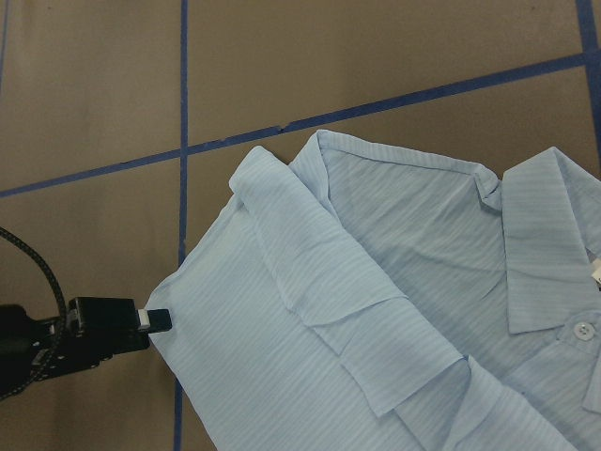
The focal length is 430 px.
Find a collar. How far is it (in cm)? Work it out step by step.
Position in the image: (549, 196)
Edges: (548, 150), (558, 325)
Size in pixels = sqrt((558 - 548)^2 + (325 - 150)^2) = 175 px
Real size: about 12.4 cm
Depth = focal length * real size / size in pixels = 430 * 12.4 / 175 = 30.5 cm
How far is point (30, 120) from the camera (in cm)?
64.3
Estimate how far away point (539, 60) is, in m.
0.336
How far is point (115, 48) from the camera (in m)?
0.576
